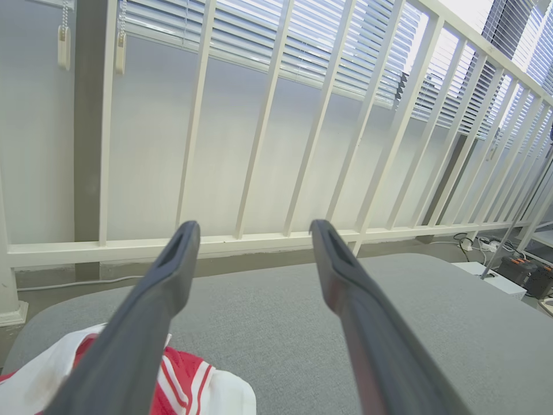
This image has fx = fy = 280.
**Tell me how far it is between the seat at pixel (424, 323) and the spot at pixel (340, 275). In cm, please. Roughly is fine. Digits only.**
49

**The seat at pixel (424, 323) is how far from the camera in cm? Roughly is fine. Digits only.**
48

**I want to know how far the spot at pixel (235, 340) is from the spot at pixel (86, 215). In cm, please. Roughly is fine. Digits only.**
70

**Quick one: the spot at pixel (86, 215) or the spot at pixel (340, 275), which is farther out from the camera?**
spot at pixel (86, 215)

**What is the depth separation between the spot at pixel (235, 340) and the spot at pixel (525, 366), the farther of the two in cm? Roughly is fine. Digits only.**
12

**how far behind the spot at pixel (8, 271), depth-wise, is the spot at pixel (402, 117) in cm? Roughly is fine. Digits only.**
50

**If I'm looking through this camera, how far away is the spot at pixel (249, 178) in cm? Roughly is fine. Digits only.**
84

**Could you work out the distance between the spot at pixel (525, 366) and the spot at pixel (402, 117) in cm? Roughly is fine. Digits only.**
84

